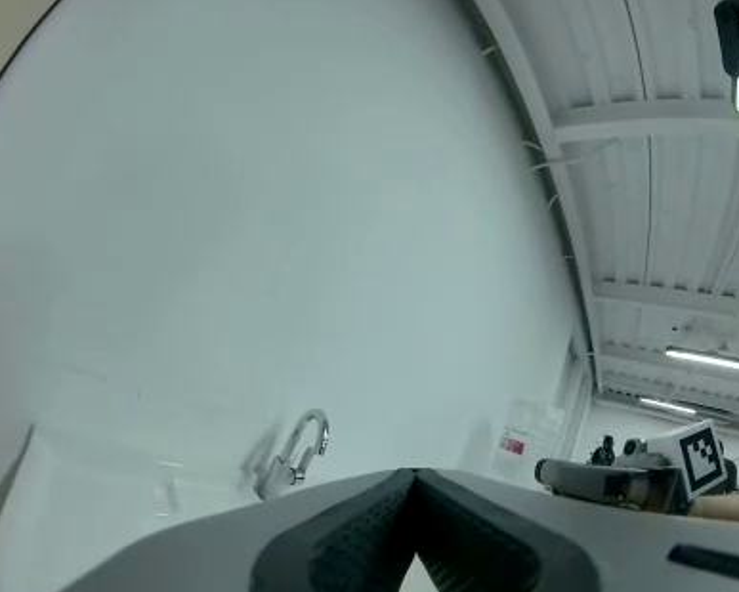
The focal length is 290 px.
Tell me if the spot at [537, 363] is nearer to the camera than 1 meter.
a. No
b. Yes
a.

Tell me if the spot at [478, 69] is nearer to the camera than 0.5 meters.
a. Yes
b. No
b.

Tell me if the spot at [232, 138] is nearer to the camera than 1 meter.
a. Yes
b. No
a.

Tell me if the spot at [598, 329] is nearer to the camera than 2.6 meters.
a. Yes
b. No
b.

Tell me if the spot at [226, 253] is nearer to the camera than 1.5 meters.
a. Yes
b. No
a.

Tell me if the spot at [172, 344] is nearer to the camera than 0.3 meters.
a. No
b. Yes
a.

